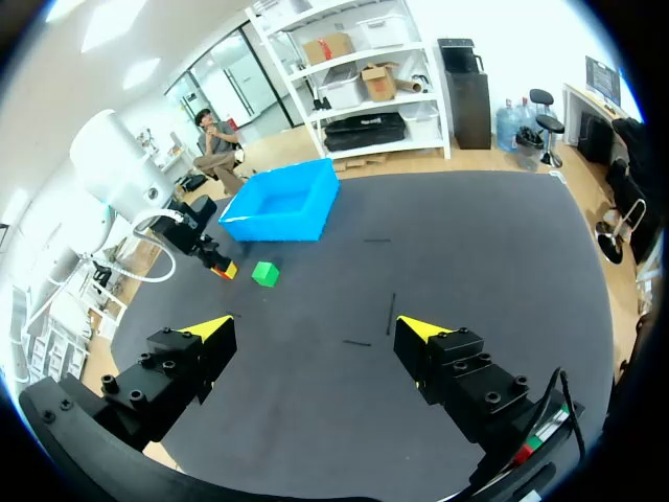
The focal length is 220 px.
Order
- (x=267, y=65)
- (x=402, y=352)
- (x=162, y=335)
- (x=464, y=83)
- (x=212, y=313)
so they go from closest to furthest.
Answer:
1. (x=162, y=335)
2. (x=402, y=352)
3. (x=212, y=313)
4. (x=464, y=83)
5. (x=267, y=65)

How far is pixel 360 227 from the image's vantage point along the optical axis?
37.7 cm

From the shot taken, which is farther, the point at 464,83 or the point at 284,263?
the point at 464,83

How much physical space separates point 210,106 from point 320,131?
3.037 metres

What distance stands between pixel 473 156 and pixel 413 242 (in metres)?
1.688

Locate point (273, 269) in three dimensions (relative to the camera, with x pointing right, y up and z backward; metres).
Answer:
(-0.082, -0.042, -0.361)

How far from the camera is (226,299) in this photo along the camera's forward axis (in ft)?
1.270

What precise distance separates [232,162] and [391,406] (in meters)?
2.315

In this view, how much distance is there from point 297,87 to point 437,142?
247.2 centimetres

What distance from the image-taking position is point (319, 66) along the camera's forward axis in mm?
1210

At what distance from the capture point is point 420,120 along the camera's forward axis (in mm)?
1372

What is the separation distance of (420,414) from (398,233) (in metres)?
0.262

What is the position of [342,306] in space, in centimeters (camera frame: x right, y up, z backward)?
(2.7, -8.6, -29.3)

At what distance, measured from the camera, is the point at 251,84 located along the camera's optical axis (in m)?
2.912

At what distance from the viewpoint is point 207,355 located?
0.254ft

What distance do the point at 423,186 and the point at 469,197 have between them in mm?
94

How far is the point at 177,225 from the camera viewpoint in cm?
28.9

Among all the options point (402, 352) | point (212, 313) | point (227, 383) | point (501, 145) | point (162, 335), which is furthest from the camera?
point (501, 145)

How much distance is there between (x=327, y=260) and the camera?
1.169ft

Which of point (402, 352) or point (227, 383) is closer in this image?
point (402, 352)

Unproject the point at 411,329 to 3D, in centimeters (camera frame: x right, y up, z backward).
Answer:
(4.2, -4.0, -9.3)

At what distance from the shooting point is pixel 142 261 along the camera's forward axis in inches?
96.10

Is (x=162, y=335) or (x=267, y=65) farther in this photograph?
(x=267, y=65)
